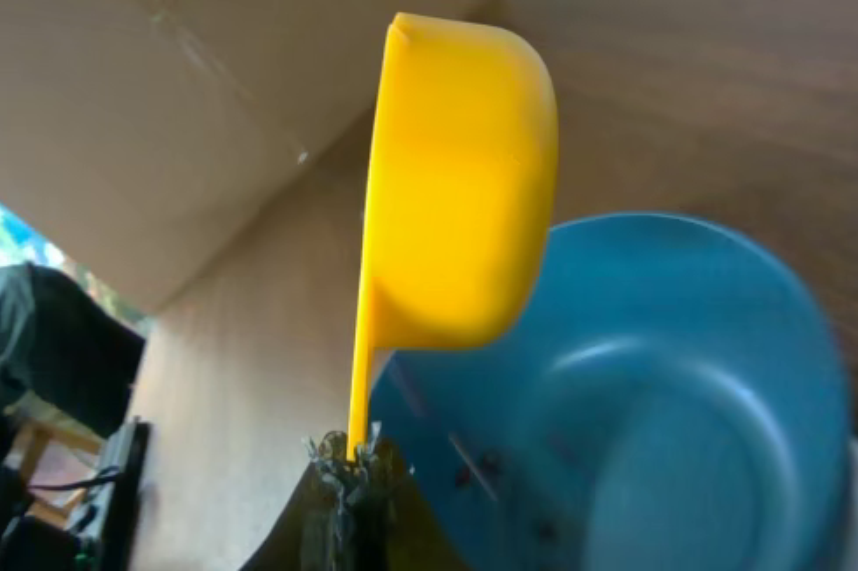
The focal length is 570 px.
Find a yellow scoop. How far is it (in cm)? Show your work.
Pixel: (463, 170)
Edge pixels: (364, 234), (540, 256)
Size in the image = √((540 - 364)² + (256 - 234)²) = 177 px
Actual size ≈ 3.2 cm
Distance = focal length × actual size / size in the image = 570 × 3.2 / 177 = 10.3 cm
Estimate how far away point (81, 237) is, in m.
0.94
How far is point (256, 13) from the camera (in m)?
0.85
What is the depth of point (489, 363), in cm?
26.9
